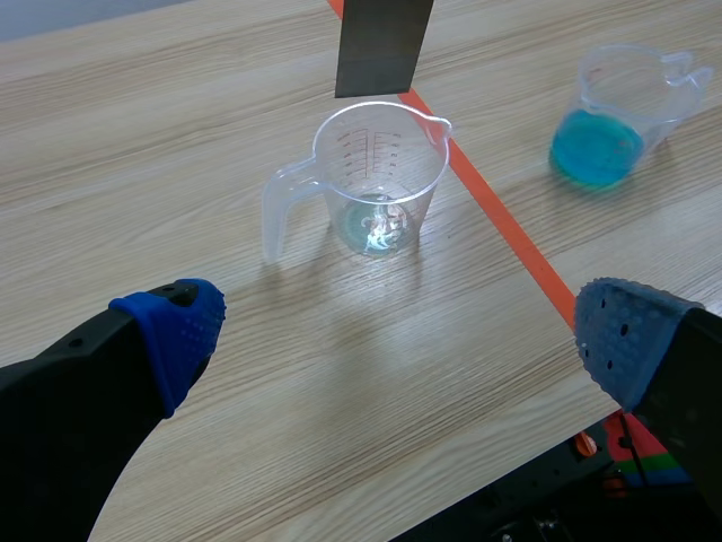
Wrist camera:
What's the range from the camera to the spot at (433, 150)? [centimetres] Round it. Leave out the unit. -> 32
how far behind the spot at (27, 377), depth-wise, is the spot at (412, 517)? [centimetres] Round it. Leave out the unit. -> 22
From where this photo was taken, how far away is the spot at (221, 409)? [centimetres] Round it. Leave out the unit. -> 31
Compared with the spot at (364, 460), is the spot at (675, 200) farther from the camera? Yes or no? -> yes
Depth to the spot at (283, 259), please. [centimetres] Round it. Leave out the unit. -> 37
